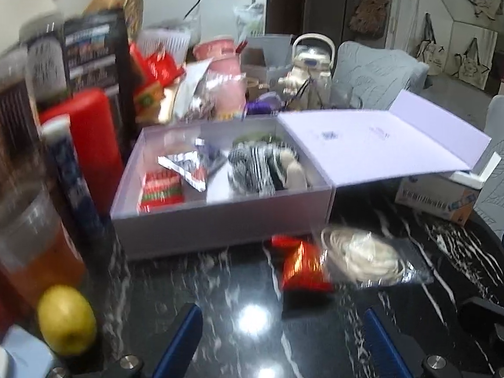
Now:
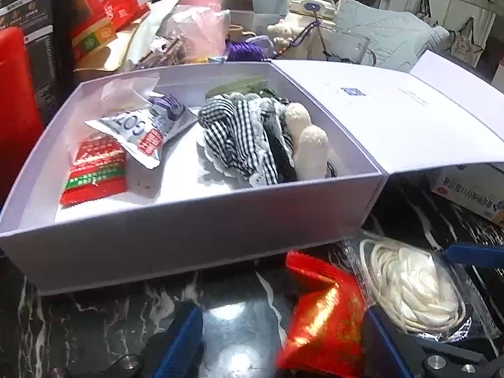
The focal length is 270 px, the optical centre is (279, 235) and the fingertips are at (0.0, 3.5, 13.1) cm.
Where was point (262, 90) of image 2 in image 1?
[270, 136]
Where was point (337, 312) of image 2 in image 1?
[305, 256]
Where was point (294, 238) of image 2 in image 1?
[282, 228]
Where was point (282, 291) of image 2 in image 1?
[275, 257]
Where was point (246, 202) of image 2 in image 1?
[254, 204]
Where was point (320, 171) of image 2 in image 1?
[301, 190]
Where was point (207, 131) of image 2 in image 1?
[234, 167]
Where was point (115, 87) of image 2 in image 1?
[173, 138]
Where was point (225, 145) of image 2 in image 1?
[245, 176]
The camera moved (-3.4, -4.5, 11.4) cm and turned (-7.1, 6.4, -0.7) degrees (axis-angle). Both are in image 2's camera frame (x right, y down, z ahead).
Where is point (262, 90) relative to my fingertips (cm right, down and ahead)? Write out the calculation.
In image 1: (270, 136)
Lens distortion: too large to triangulate
Depth by eye ≈ 23.8 cm
Right of the camera ≈ -1.7 cm
Down from the camera ≈ -14.3 cm
Offset = (right, down, depth) - fingertips = (-1.7, -14.3, 23.8) - (0.0, 3.5, 13.1) = (-1.7, -17.8, 10.7) cm
Between the fingers? no
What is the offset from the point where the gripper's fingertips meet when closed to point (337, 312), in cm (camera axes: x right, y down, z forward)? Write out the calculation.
In image 1: (305, 256)
Lens distortion: small
Corrected for the turn = (305, 256) rotated by (7.1, -6.4, 0.7) degrees = (275, 223)
Parallax in y = 223 - 312 = -89 px
Pixels from centre = 223 - 235 = -12 px
Depth = (focal length * move down - pixels from centre * move ahead) / parallax = (270 * (-4.5) - (-12) * 11.4) / (-89) = (-1215 - (-136.8)) / (-89) = -1078.2 / (-89) = 12.1 cm
Right of the camera ≈ 2.7 cm
Down from the camera ≈ 3.6 cm
Offset = (right, down, depth) - fingertips = (2.7, 3.6, 12.1) - (0.0, 3.5, 13.1) = (2.7, 0.1, -1.0) cm
Between the fingers? maybe
